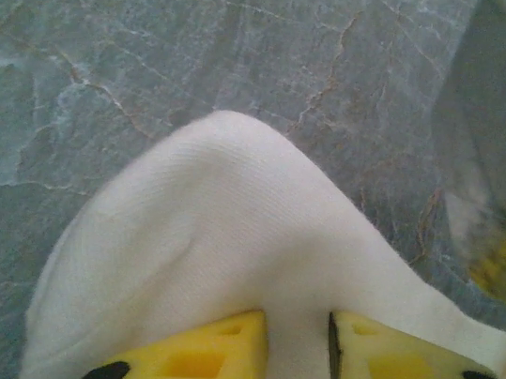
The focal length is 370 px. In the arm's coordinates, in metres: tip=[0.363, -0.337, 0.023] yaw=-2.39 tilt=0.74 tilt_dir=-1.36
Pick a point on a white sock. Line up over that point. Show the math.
White sock: pixel (225, 241)
Going straight down, the gripper lands at: (284, 328)
Offset right in the image ≈ -0.016 m
Offset up in the image ≈ 0.022 m
Image right, in the arm's axes = (cos(yaw), sin(yaw)) = (cos(-2.39), sin(-2.39)) = (-0.731, -0.683)
Image up, in the arm's axes = (-sin(yaw), cos(yaw)) = (0.683, -0.731)
Move = offset right × image right + offset up × image up = -0.016 × (-0.731, -0.683) + 0.022 × (0.683, -0.731) = (0.027, -0.005) m
Goal = tip + move = (0.363, -0.337) + (0.027, -0.005) = (0.390, -0.342) m
Distance to move = √(0.027² + (-0.005)²) = 0.027 m
Lined up to begin with (within 0.02 m)? 0.027 ≥ 0.02, so no
